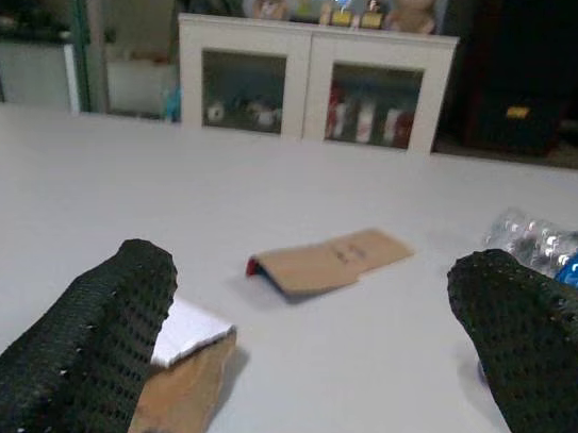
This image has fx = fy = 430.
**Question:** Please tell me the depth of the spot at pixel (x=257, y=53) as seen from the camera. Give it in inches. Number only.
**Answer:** 42.8

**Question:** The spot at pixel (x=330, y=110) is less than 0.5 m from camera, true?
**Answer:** no

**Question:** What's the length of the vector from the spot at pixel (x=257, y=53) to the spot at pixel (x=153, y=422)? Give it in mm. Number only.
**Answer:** 1027

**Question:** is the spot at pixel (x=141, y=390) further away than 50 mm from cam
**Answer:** yes

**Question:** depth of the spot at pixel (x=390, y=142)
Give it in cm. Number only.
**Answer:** 115.5

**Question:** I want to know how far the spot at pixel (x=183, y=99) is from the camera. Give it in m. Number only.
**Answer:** 1.149

